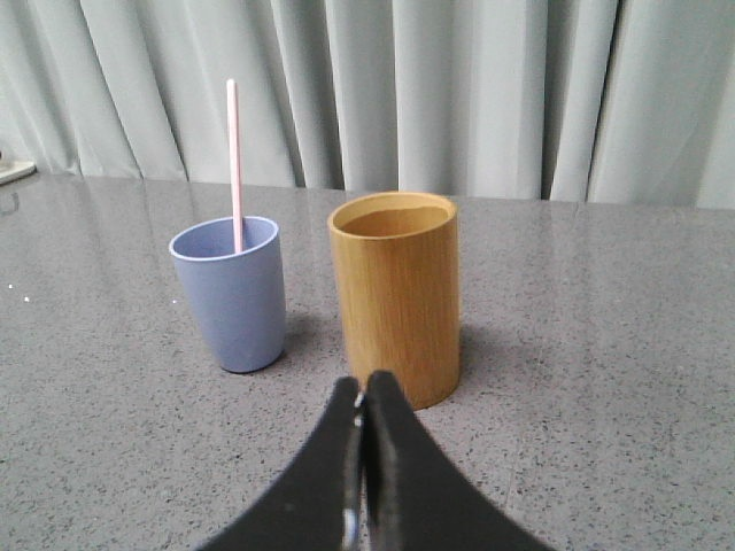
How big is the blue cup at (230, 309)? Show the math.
Real span: about 12.0 cm
Opposite edges: (221, 218), (237, 372)
Span in pixels = sqrt((237 - 221)^2 + (372 - 218)^2) = 155 px
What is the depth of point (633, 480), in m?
0.316
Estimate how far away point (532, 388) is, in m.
0.391
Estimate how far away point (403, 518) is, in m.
0.067
